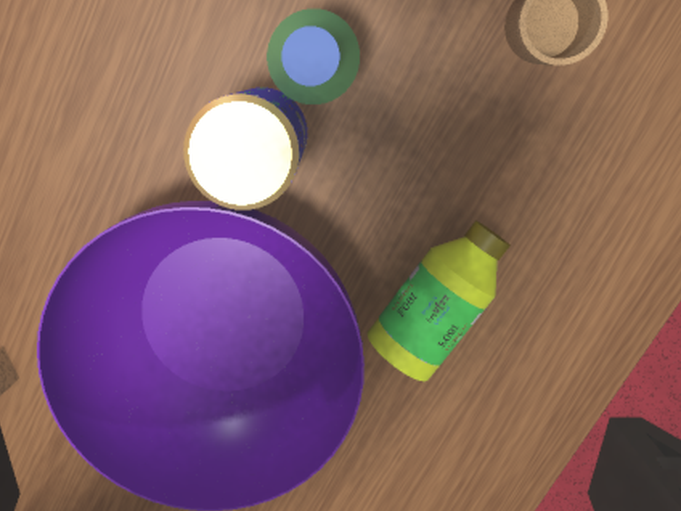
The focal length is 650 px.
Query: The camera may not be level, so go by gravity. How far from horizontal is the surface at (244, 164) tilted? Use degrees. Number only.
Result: 0
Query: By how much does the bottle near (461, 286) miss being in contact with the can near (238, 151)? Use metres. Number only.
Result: 0.114
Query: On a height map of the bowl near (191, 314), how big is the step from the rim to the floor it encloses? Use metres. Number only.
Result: 0.090
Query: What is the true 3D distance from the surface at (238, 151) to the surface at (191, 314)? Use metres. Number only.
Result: 0.192
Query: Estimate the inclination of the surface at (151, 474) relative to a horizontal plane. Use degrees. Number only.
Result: 84
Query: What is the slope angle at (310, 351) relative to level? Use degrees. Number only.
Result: 42
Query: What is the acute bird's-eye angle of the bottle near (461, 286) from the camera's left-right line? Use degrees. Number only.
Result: 55
